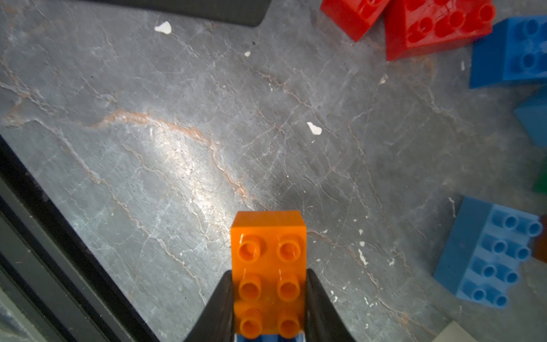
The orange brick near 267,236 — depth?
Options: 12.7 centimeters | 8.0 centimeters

8.0 centimeters

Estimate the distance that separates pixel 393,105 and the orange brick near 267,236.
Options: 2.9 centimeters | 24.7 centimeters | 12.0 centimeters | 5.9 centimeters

12.0 centimeters

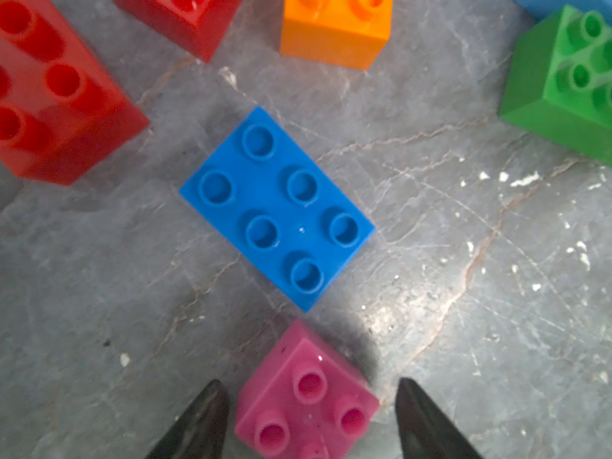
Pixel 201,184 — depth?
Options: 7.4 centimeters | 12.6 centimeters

7.4 centimeters

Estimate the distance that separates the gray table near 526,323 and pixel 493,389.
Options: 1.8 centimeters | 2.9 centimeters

2.9 centimeters

